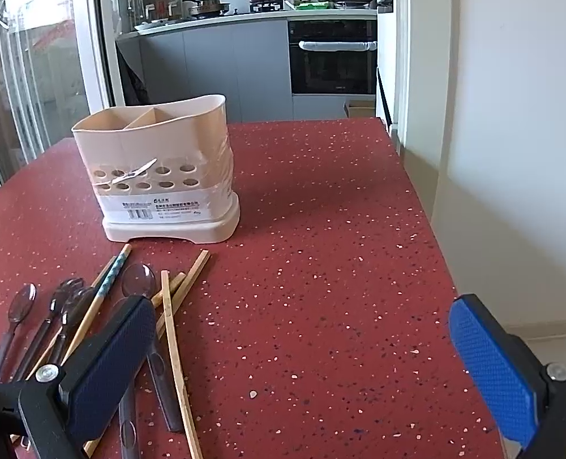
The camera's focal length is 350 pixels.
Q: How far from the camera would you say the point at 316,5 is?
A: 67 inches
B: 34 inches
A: A
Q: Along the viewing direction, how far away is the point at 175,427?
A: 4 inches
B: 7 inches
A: B
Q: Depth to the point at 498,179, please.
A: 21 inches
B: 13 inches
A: A
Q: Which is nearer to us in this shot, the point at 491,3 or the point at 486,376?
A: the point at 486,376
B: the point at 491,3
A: A
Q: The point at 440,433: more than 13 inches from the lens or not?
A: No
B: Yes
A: A
